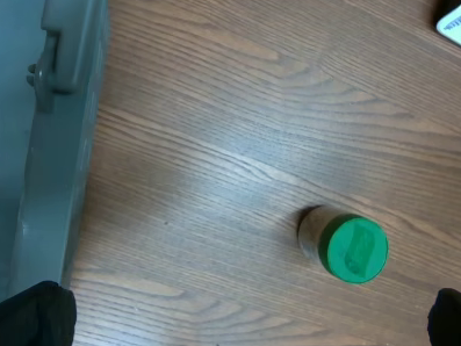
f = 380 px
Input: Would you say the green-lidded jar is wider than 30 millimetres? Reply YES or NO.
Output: YES
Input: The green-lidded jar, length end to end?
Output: Somewhere around 98 millimetres.
